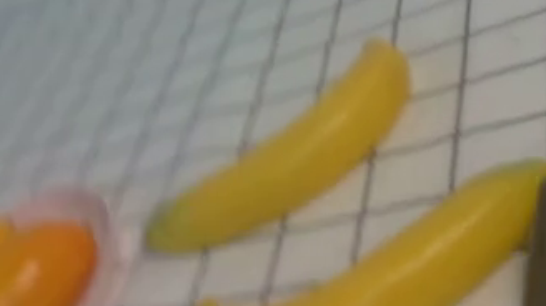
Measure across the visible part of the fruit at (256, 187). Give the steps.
Actual size ~ 16.1 cm
Edges: (176, 252), (407, 69)
Apparent size = sqrt((407 - 176)**2 + (252 - 69)**2) = 295 px
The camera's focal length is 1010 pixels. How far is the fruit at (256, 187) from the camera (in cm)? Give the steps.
Depth = focal length * actual size / apparent size = 1010 * 16.1 / 295 = 55.1 cm
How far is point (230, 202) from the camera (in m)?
0.528
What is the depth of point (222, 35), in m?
0.747
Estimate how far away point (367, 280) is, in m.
0.421
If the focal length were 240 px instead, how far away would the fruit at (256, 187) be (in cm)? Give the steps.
Depth = focal length * actual size / apparent size = 240 * 16.1 / 295 = 13.1 cm
